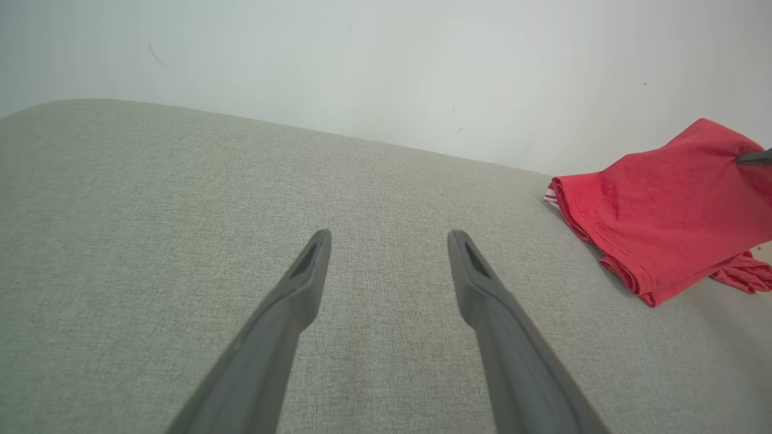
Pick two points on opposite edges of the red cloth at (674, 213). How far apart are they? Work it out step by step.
Actual size ≈ 14.4 cm
Opposite edges: (650, 151), (701, 278)
Size in the image = √((701 − 650)² + (278 − 151)²) = 137 px
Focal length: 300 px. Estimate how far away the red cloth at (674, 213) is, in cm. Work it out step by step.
Distance from the camera = focal length × actual size / size in the image = 300 × 14.4 / 137 = 31.5 cm
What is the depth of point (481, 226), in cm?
29.6
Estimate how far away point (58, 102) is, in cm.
33.6
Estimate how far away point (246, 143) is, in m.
0.323
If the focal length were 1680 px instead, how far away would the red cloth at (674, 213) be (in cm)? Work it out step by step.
Distance from the camera = focal length × actual size / size in the image = 1680 × 14.4 / 137 = 176.6 cm
